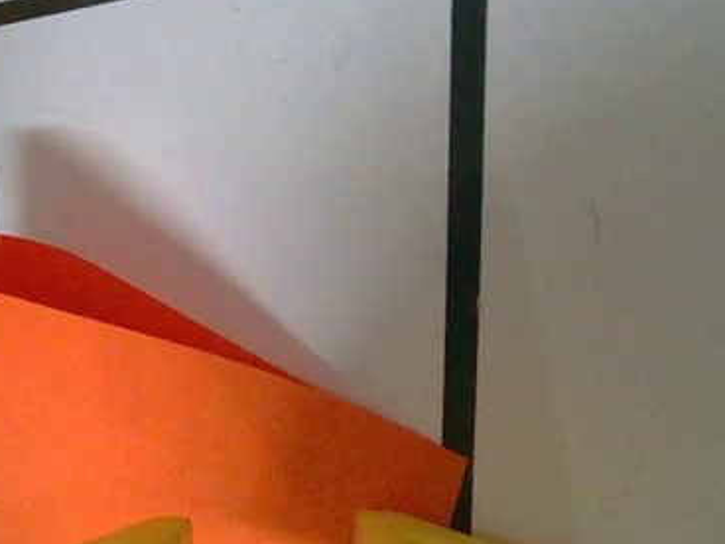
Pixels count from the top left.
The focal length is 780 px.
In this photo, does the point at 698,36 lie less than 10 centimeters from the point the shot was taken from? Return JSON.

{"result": true}

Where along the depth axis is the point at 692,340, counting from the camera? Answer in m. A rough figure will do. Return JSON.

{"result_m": 0.07}

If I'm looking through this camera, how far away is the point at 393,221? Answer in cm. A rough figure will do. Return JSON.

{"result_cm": 9}

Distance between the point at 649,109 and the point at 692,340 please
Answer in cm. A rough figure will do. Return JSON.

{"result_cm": 2}

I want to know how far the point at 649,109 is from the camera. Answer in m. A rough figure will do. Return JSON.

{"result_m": 0.07}

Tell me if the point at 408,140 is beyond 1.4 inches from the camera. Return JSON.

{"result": true}

